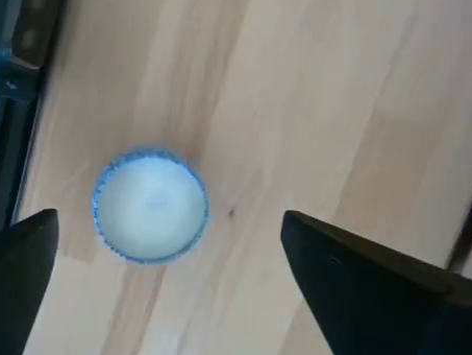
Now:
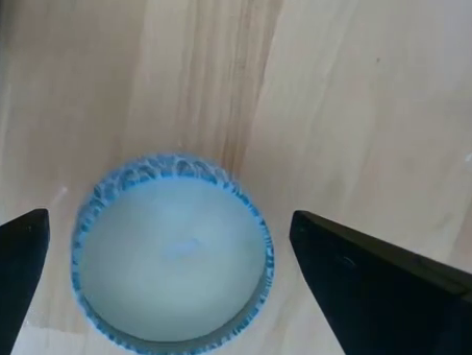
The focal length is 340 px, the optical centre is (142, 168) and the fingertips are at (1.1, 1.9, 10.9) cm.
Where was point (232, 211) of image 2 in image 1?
[187, 181]
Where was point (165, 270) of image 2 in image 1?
[146, 213]
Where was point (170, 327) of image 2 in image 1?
[146, 245]
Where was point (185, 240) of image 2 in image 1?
[159, 196]
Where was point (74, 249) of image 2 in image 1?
[96, 194]
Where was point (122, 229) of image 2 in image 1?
[124, 185]
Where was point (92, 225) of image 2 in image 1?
[108, 181]
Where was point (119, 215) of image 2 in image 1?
[123, 176]
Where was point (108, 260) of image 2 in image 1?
[114, 202]
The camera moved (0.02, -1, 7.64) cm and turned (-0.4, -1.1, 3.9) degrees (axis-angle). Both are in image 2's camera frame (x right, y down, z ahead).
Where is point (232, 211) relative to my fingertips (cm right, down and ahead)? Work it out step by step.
In image 1: (187, 181)
Lens distortion: small
Without the rotation = (187, 181) rotated by (0.4, 1.1, -3.9) degrees = (194, 175)
Shift in x = 194 − 232 = -38 px
Pixels from centre = 194 − 142 = 52 px
Depth = (focal length × move right − pixels from centre × move ahead) ÷ shift = (340 × 0.02 − 52 × 7.64) ÷ (-38) = (6.8 − 397.28) ÷ (-38) = -390.48 ÷ (-38) = 10.3 cm
Right of the camera = (x − centre x) × depth ÷ focal length = (232 − 142) × 10.3 ÷ 340 = 2.7 cm
Down from the camera = (y − centre y) × depth ÷ focal length = (211 − 168) × 10.3 ÷ 340 = 1.3 cm
From the fingertips = (right, down, depth) − fingertips = (2.7, 1.3, 10.3) − (1.1, 1.9, 10.9) = (1.6, -0.6, -0.6) cm
Would closing now pinch that exact spot? yes
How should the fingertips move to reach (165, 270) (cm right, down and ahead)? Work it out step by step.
In image 1: (146, 213)
Lens distortion: small
Without the rotation = (146, 213) rotated by (0.4, 1.1, -3.9) degrees = (155, 210)
Shift in y = 210 − 270 = -60 px
Pixels from centre = 210 − 168 = 42 px
Depth = (focal length × move down − pixels from centre × move ahead) ÷ shift = (340 × (-1) − 42 × 7.64) ÷ (-60) = (-340 − 320.88) ÷ (-60) = -660.88 ÷ (-60) = 11.0 cm
Right of the camera = (x − centre x) × depth ÷ focal length = (165 − 142) × 11.0 ÷ 340 = 0.7 cm
Down from the camera = (y − centre y) × depth ÷ focal length = (270 − 168) × 11.0 ÷ 340 = 3.3 cm
From the fingertips = (right, down, depth) − fingertips = (0.7, 3.3, 11.0) − (1.1, 1.9, 10.9) = (-0.4, 1.4, 0.1) cm
Would closing now pinch that exact spot? maybe
